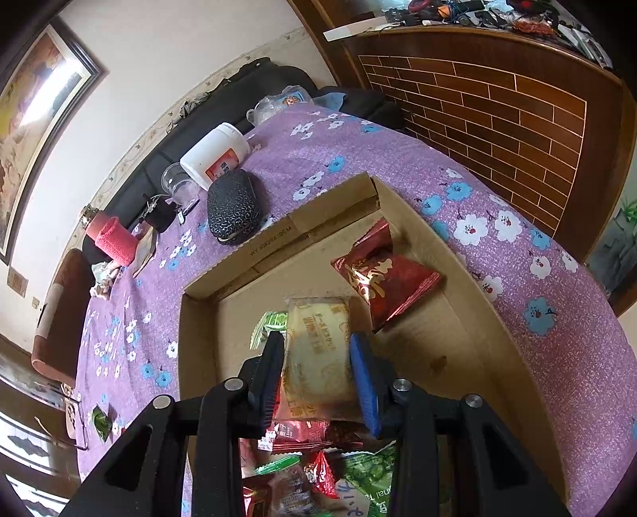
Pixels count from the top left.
How far does the spot at pixel (238, 163) lie from the point of view of this shot? A rough figure will do. Reply in plain English.

The estimated depth of the spot at pixel (238, 163) from the camera is 38 cm.

Measure the straight-line distance from the spot at pixel (191, 153) to the spot at pixel (150, 282). A rough figure will do. Reply in plain English.

The segment joining the spot at pixel (191, 153) and the spot at pixel (150, 282) has a length of 23 cm.

Depth reading at the spot at pixel (337, 199)? A rough figure will do. Reply in plain English.

The spot at pixel (337, 199) sits 19 cm from the camera.

